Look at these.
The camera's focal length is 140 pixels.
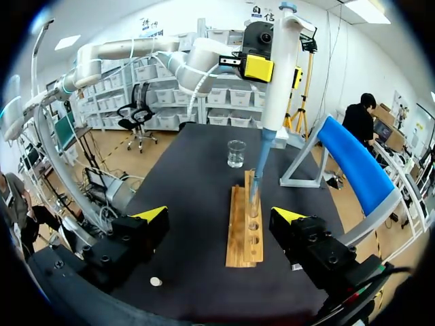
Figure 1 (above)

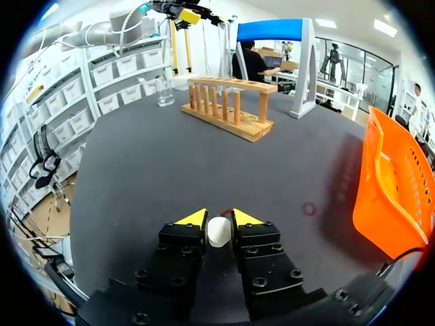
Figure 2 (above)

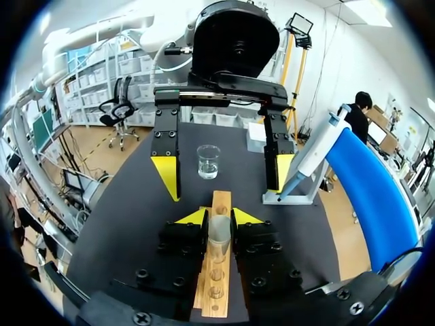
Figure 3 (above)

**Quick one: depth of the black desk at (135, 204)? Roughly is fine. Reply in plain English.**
Seen from the camera, the black desk at (135, 204) lies at a depth of 322mm.

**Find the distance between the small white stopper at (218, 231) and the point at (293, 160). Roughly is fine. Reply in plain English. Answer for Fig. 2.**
The segment joining the small white stopper at (218, 231) and the point at (293, 160) has a length of 152mm.

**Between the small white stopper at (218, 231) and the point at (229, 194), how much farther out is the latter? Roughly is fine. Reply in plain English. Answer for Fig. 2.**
The camera's distance to the point at (229, 194) is greater than its distance to the small white stopper at (218, 231) by 66mm.

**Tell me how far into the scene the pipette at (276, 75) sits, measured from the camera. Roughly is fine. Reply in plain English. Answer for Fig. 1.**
The pipette at (276, 75) sits 112mm from the camera.

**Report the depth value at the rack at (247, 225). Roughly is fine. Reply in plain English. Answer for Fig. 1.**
The rack at (247, 225) lies at roughly 261mm from the camera.

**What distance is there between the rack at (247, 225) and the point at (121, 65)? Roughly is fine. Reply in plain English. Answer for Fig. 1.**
Between the rack at (247, 225) and the point at (121, 65), the distance is 2706mm.

